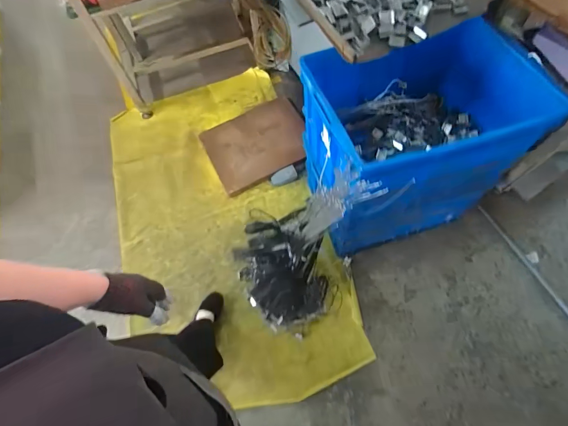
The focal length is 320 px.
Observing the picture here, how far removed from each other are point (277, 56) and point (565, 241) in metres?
1.524

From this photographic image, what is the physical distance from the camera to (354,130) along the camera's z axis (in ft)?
3.482

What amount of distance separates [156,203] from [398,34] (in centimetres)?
121.5

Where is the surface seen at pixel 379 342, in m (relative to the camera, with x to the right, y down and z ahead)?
(0.337, 0.458, 1.145)

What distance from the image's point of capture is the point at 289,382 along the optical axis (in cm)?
109.9

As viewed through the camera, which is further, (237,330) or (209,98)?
(209,98)

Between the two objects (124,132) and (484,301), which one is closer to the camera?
(484,301)

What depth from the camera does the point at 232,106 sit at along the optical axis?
1693 millimetres

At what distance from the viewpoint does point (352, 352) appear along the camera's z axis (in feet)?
3.720

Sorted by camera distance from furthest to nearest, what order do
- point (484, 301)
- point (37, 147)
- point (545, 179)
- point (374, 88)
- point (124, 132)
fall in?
point (37, 147) > point (124, 132) > point (545, 179) > point (484, 301) > point (374, 88)

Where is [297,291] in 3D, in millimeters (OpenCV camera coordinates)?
(45, 275, 1130)

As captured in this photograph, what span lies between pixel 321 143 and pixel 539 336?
102.3 cm

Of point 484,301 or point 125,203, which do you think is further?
point 125,203

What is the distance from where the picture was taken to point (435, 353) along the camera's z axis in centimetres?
113.4

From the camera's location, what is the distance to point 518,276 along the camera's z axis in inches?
48.09

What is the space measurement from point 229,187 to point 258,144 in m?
0.260

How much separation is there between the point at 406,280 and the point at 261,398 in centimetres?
68.5

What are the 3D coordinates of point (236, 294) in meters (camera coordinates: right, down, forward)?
(-0.188, 0.319, 1.254)

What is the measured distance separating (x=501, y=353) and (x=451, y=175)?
0.700m

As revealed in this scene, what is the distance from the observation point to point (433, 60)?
966mm

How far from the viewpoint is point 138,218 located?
1.475m

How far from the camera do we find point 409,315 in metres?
1.179

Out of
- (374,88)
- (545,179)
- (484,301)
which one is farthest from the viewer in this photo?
(545,179)
